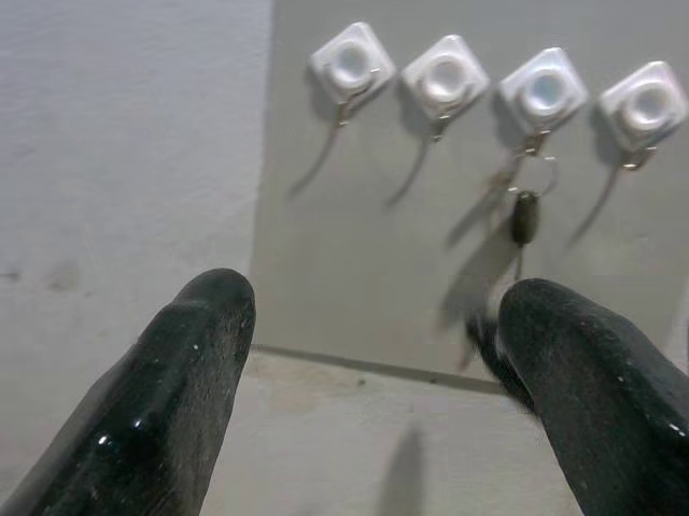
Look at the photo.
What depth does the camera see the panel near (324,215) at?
approx. 30.4 cm
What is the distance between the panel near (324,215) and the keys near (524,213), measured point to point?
approx. 13.2 cm
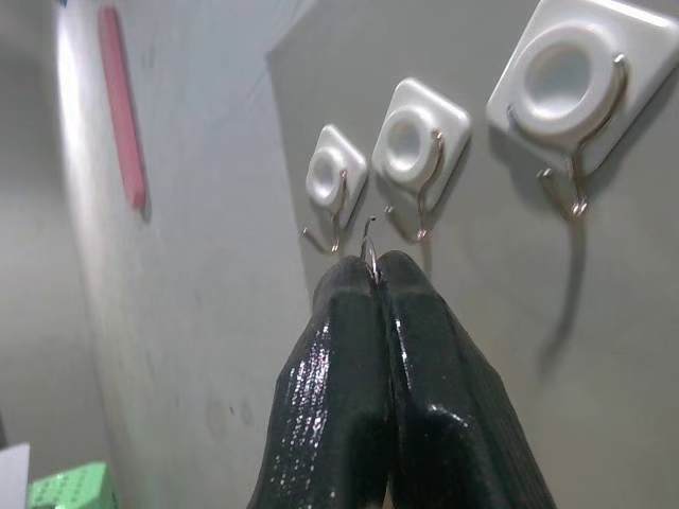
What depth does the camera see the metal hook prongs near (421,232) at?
approx. 18.2 cm
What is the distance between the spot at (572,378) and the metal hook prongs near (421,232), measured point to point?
approx. 7.7 cm
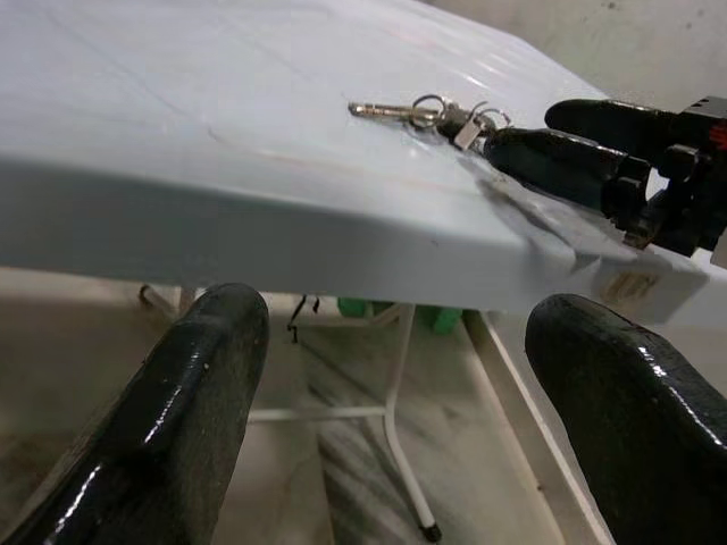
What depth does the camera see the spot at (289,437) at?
approx. 90.7 cm
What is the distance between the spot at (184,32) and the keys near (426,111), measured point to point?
approx. 15.3 cm
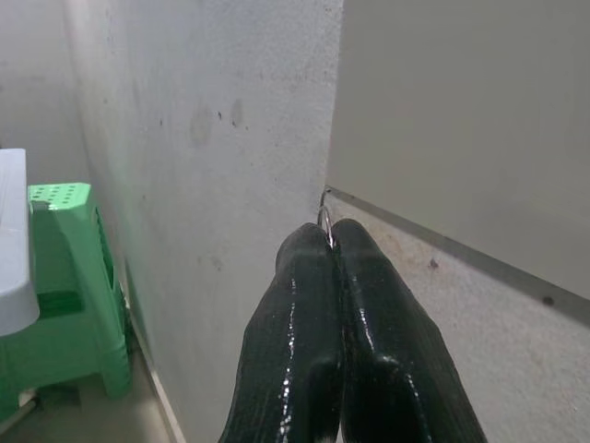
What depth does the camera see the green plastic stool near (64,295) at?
approx. 88.5 cm
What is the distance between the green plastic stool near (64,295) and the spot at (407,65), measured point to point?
approx. 95.2 cm
